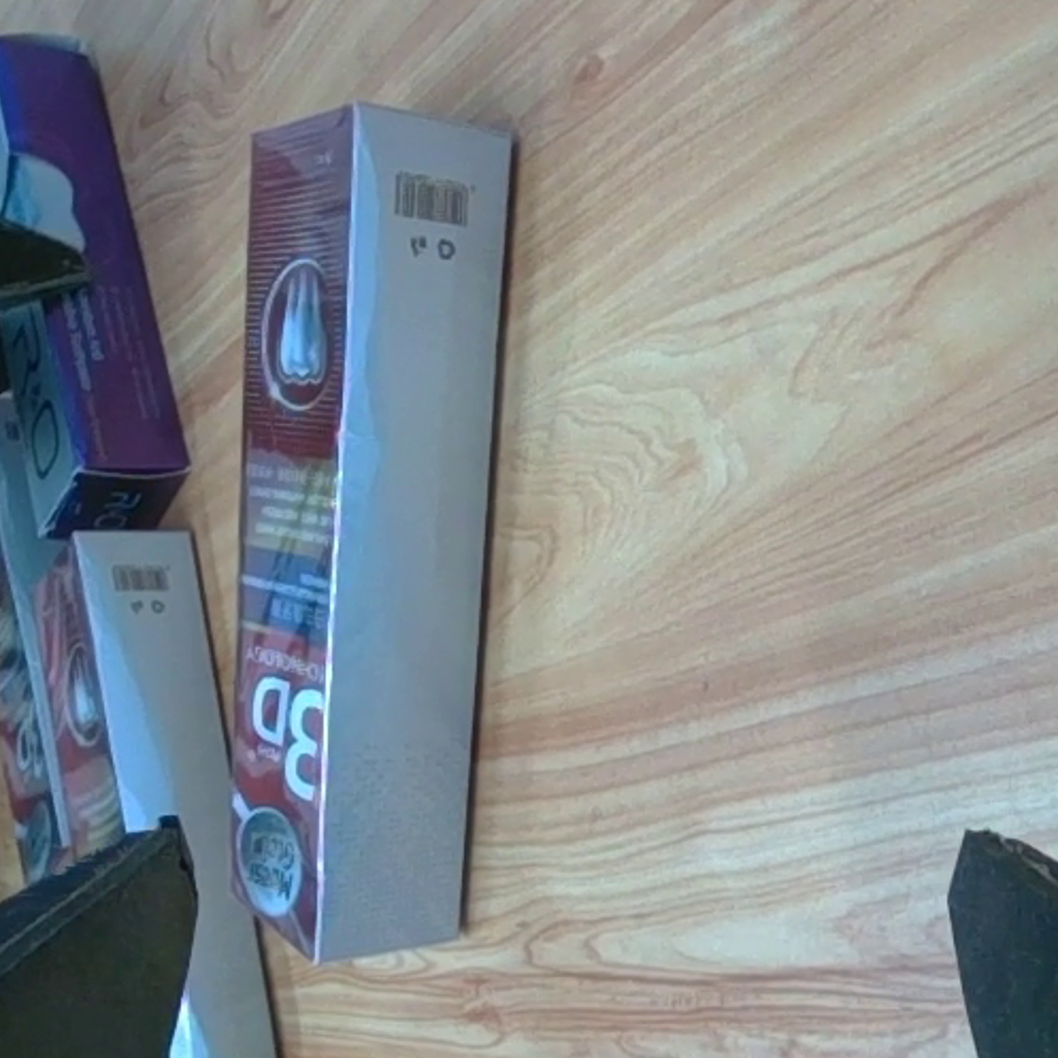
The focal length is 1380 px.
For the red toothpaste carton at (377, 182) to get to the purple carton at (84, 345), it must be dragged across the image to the left.
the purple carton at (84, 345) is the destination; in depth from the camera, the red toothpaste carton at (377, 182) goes farther
